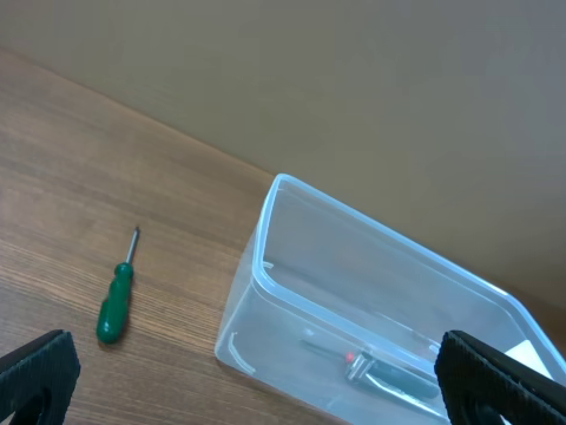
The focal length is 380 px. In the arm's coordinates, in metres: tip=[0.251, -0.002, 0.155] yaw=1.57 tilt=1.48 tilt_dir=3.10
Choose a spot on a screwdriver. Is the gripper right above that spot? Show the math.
Screwdriver: pixel (113, 312)
Where the gripper would land: below the image
Offset right in the image ≈ -0.036 m
Offset up in the image ≈ 0.129 m
Image right, in the arm's axes = (cos(yaw), sin(yaw)) = (cos(1.57), sin(1.57)) = (0.001, 1.000)
Image up, in the arm's axes = (-sin(yaw), cos(yaw)) = (-1.000, 0.001)
Move = offset right × image right + offset up × image up = -0.036 × (0.001, 1.000) + 0.129 × (-1.000, 0.001) = (-0.129, -0.036) m
Target = tip + move = (0.251, -0.002) + (-0.129, -0.036) = (0.122, -0.038) m
Length of the move = √((-0.129)² + (-0.036)²) = 0.134 m
Lined up (within 0.02 m)? 0.134 ≥ 0.02, so no
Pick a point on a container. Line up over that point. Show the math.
Container: pixel (347, 302)
Where the gripper would land: below the image
Offset right in the image ≈ 0.197 m
Offset up in the image ≈ 0.256 m
Image right, in the arm's axes = (cos(yaw), sin(yaw)) = (cos(1.57), sin(1.57)) = (0.001, 1.000)
Image up, in the arm's axes = (-sin(yaw), cos(yaw)) = (-1.000, 0.001)
Move = offset right × image right + offset up × image up = 0.197 × (0.001, 1.000) + 0.256 × (-1.000, 0.001) = (-0.256, 0.197) m
Target = tip + move = (0.251, -0.002) + (-0.256, 0.197) = (-0.005, 0.195) m
Length of the move = √((-0.256)² + 0.197²) = 0.323 m
Lined up before the move (within 0.02 m)? 0.323 ≥ 0.02, so no
